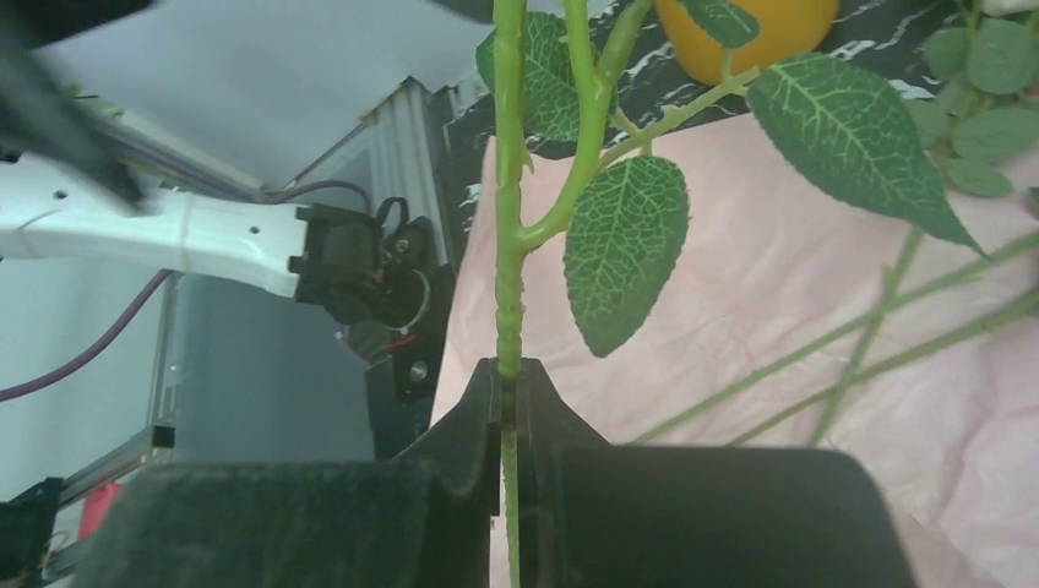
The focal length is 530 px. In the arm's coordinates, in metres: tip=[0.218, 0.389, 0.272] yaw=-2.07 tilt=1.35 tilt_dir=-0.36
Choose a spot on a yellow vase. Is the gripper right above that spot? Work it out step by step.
Yellow vase: at (799, 27)
Spot straight below the gripper: (717, 466)
Offset right in the picture: about 0.116 m
Offset up in the picture: about 0.283 m
Picture right, in the arm's axes = (cos(yaw), sin(yaw)) = (cos(-2.07), sin(-2.07)) = (-0.479, -0.878)
Picture up, in the arm's axes = (-sin(yaw), cos(yaw)) = (0.878, -0.479)
Move = offset right * picture right + offset up * picture up = 0.116 * (-0.479, -0.878) + 0.283 * (0.878, -0.479) = (0.193, -0.237) m
New position = tip + move = (0.218, 0.389) + (0.193, -0.237) = (0.411, 0.152) m
Length of the move = sqrt(0.193^2 + (-0.237)^2) = 0.306 m
Lined up (within 0.02 m)? 0.306 >= 0.02, so no
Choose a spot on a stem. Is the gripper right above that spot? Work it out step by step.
Stem: at (892, 278)
Spot straight below the gripper: (717, 466)
Offset right in the picture: about 0.123 m
Offset up in the picture: about 0.098 m
Picture right, in the arm's axes = (cos(yaw), sin(yaw)) = (cos(-2.07), sin(-2.07)) = (-0.479, -0.878)
Picture up, in the arm's axes = (-sin(yaw), cos(yaw)) = (0.878, -0.479)
Move = offset right * picture right + offset up * picture up = 0.123 * (-0.479, -0.878) + 0.098 * (0.878, -0.479) = (0.027, -0.155) m
New position = tip + move = (0.218, 0.389) + (0.027, -0.155) = (0.245, 0.234) m
Length of the move = sqrt(0.027^2 + (-0.155)^2) = 0.157 m
Lined up (within 0.02 m)? 0.157 >= 0.02, so no
